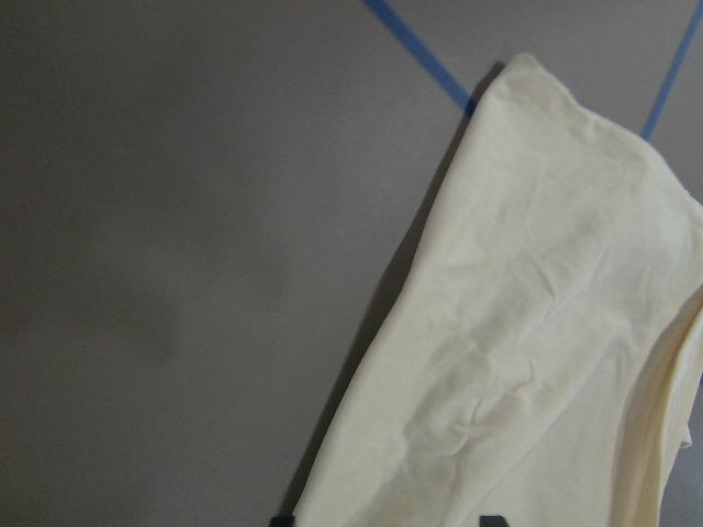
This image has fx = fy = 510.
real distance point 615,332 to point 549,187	113 millimeters
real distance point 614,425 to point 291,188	280 millimeters
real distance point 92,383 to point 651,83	390 millimeters
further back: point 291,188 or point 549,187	point 549,187
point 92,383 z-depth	193 millimeters
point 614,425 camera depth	350 millimeters
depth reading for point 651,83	358 millimeters
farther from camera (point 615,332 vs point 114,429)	point 615,332
